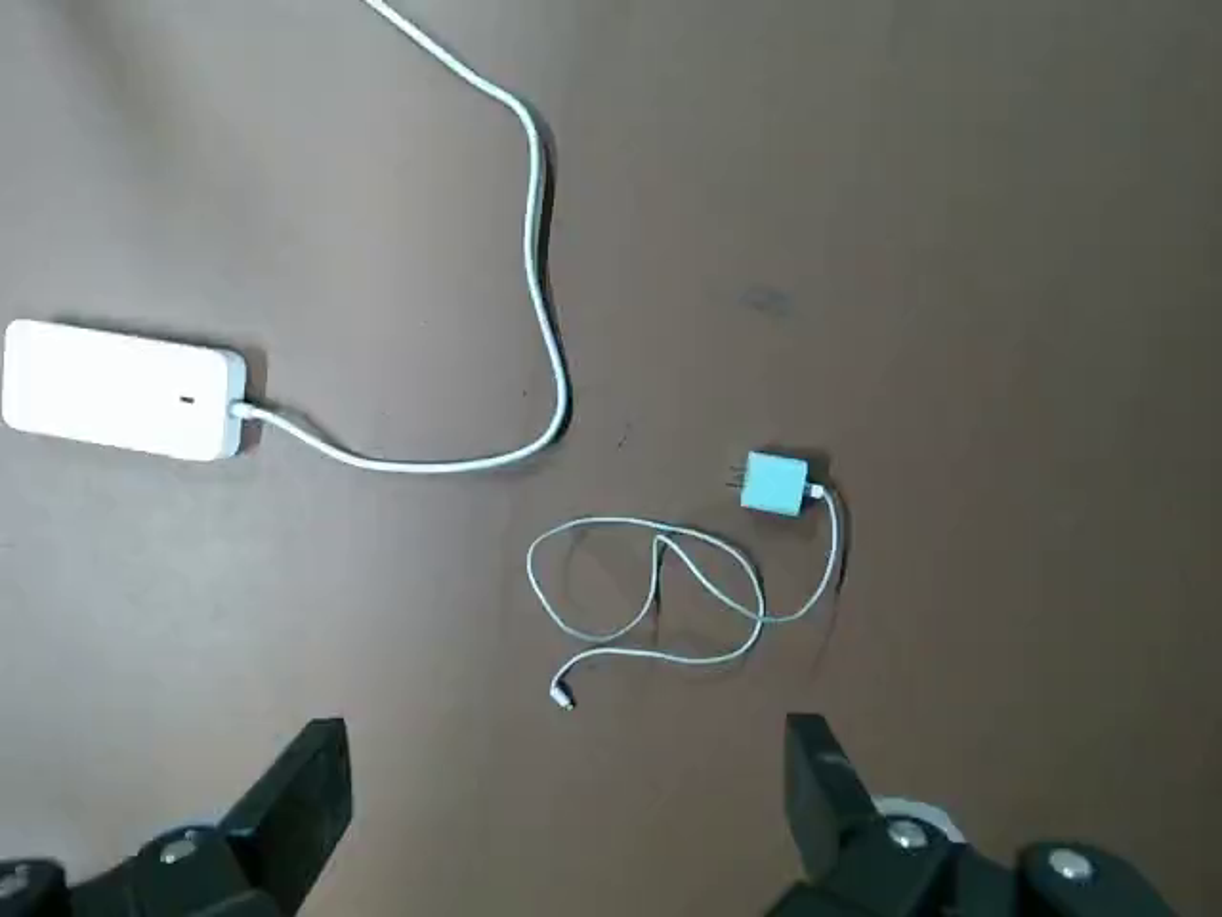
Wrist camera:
Left or right: which way does the charger travel to reach the strip in this shot?
A: right
B: left
B
Would the charger be too wide for fingers opened to 10 cm?
A: No
B: Yes
A
